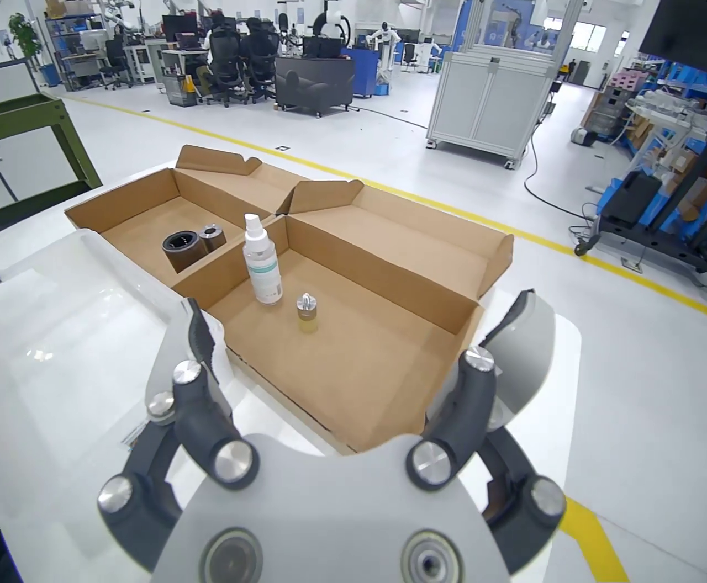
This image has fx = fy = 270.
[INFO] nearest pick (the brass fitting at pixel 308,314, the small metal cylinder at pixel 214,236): the brass fitting
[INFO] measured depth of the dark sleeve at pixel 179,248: 36.5 cm
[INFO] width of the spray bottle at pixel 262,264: 3.9 cm
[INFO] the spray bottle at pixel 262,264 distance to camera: 33.5 cm
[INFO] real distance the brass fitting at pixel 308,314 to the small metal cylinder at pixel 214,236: 20.9 cm
